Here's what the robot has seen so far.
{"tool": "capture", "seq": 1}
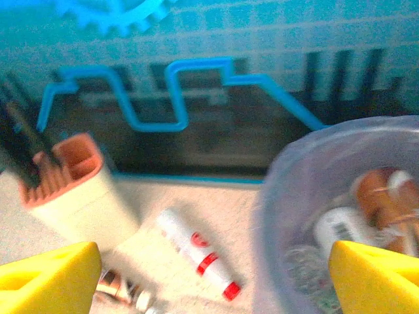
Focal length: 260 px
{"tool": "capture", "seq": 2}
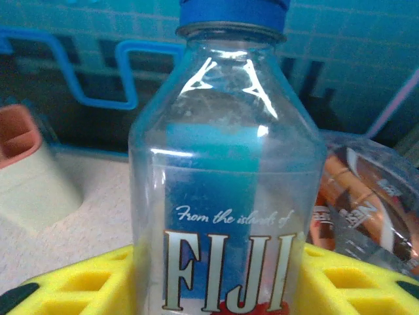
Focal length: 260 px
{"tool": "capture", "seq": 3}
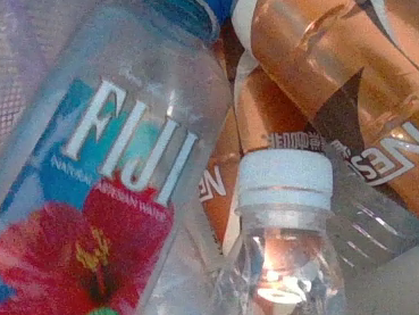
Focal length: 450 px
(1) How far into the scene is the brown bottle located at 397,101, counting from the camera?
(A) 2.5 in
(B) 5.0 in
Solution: (B)
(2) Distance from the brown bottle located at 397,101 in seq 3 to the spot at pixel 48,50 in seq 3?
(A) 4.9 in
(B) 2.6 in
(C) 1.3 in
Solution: (A)
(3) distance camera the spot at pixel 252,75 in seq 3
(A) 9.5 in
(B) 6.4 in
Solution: (B)
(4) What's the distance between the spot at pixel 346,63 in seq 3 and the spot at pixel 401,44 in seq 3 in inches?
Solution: 0.6 in
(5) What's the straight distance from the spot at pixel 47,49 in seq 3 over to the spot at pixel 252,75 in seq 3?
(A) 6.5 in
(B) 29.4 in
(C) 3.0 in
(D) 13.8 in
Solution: (C)
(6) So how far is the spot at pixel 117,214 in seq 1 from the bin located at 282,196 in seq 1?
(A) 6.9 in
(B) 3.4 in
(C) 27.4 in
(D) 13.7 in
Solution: (D)
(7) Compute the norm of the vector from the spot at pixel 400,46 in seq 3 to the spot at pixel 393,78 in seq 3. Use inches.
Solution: 0.4 in
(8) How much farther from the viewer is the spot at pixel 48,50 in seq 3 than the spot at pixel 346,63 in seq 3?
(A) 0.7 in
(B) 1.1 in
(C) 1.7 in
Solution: (C)
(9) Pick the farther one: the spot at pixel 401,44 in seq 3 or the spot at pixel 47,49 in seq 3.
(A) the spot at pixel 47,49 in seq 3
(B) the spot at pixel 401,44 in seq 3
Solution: (A)
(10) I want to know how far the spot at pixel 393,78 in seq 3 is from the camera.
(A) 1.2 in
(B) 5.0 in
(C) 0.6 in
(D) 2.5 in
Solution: (B)
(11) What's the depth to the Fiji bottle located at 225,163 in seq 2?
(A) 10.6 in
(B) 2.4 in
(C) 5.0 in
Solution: (B)
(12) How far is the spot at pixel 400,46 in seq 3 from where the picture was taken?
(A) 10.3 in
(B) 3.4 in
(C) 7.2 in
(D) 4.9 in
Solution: (D)
